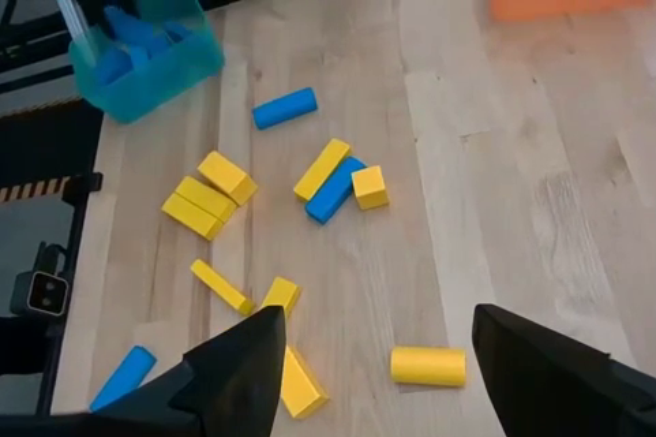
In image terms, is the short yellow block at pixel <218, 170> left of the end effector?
yes
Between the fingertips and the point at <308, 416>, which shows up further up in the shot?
the fingertips
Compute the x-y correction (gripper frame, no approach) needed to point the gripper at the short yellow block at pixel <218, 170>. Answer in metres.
left 0.146 meters, then down 0.036 meters
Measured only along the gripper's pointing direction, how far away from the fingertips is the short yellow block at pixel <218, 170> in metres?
0.393 meters
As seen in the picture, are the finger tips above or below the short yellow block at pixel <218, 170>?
below
